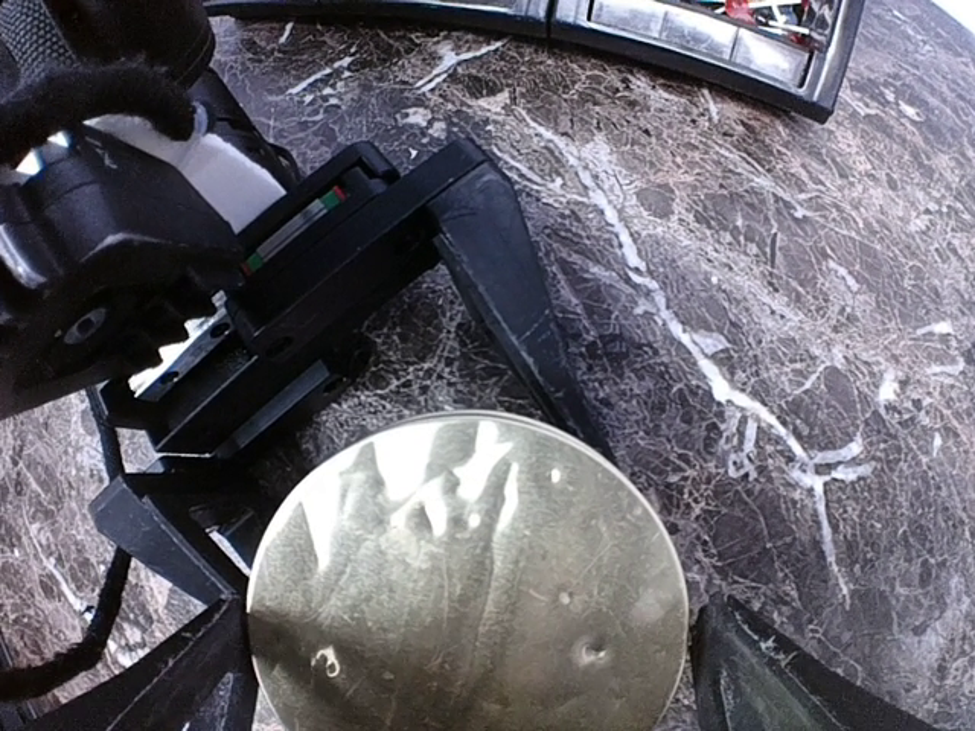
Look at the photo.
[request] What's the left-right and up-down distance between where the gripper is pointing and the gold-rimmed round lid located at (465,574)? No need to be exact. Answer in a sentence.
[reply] I'd say 0 centimetres to the left and 2 centimetres up.
